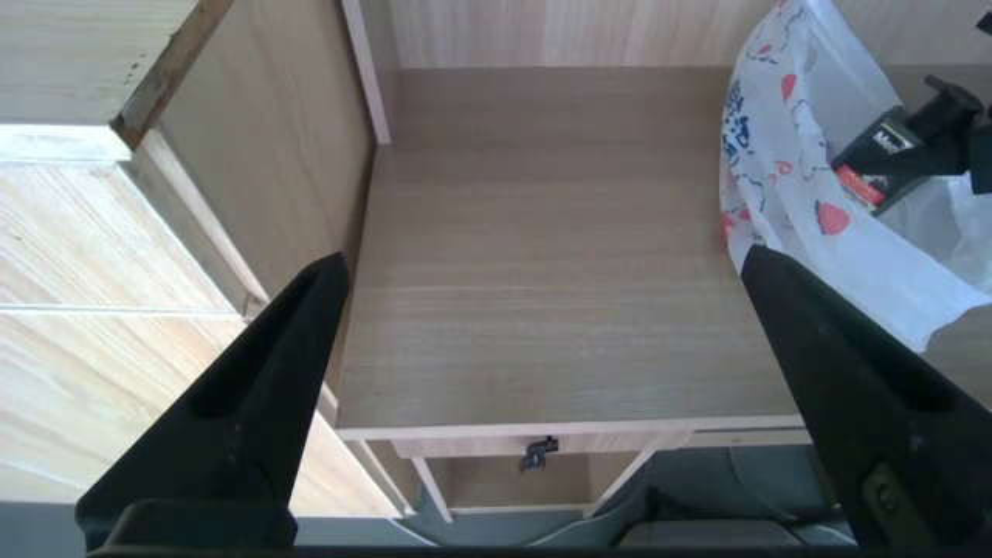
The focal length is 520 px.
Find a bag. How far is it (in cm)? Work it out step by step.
Position in the image: (777, 202)
Edge pixels: (734, 73), (937, 327)
Apparent span = sqrt((937 - 734)**2 + (327 - 73)**2) = 325 px
Real span ~ 28.4 cm
Distance = focal length * real span / apparent span = 520 * 28.4 / 325 = 45.4 cm
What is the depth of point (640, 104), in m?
0.61
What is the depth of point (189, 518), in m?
0.07
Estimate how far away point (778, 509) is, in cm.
100.3
